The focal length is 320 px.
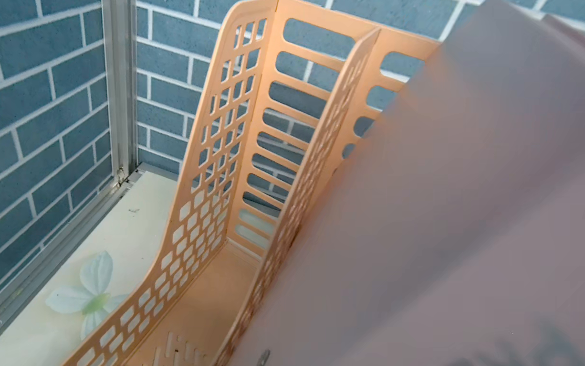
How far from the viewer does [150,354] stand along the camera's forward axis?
282mm

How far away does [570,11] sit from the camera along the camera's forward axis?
37.1 centimetres

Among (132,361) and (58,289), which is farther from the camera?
(58,289)

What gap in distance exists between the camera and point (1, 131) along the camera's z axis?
0.888 feet

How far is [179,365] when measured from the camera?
0.930 feet

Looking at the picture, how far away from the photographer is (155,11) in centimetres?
40.5

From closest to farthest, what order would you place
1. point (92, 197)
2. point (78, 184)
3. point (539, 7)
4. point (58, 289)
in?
point (58, 289), point (539, 7), point (78, 184), point (92, 197)

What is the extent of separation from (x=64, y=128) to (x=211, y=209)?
0.227 m

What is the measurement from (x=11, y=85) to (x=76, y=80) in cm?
9.9

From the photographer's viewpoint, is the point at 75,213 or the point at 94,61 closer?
the point at 94,61

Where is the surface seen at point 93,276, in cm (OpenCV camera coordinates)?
(-22.6, 10.0, 32.6)

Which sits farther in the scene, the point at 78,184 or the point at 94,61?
the point at 78,184

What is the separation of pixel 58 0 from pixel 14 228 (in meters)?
0.249

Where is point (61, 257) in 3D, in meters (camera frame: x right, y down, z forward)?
(-0.289, 0.088, 0.353)

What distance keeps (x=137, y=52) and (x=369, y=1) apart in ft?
1.030

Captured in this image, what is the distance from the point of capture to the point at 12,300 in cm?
30.2

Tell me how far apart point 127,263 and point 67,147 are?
0.171m

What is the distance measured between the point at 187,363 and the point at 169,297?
0.059m

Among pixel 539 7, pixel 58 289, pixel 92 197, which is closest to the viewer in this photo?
pixel 58 289

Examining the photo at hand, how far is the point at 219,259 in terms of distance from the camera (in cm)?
39.0

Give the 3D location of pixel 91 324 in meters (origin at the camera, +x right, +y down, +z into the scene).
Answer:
(-0.203, 0.134, 0.290)

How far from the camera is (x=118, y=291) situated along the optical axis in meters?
0.325

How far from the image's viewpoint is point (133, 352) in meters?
0.275
